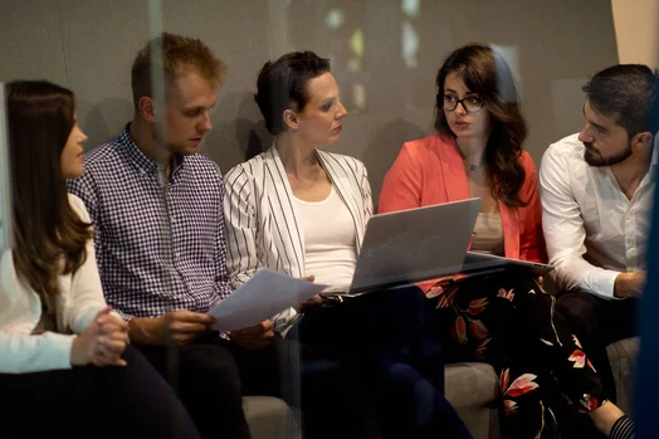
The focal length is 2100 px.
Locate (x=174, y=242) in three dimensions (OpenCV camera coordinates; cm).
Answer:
(-34, 5, 466)

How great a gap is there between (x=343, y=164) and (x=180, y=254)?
21.4 inches

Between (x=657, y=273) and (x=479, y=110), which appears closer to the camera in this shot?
(x=657, y=273)

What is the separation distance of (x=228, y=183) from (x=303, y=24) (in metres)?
0.43

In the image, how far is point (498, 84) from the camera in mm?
5334

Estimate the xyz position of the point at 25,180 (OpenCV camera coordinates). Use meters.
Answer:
(-0.63, -0.08, 4.37)

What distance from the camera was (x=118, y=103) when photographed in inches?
181

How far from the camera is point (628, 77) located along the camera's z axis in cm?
552

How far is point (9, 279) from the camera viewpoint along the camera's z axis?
14.3 ft

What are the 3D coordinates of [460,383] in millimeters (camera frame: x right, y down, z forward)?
(333, 414, 5319)

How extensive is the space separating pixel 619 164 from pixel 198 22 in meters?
1.36

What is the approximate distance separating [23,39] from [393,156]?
3.47 ft

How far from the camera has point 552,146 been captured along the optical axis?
5.47 m

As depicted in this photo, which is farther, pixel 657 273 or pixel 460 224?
pixel 460 224

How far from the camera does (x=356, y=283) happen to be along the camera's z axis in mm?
4980

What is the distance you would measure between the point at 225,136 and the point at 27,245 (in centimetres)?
62

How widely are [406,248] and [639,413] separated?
0.97 metres

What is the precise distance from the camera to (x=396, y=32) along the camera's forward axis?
5137 millimetres

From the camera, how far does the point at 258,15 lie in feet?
15.9

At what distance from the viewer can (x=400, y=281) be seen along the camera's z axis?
5.13 metres
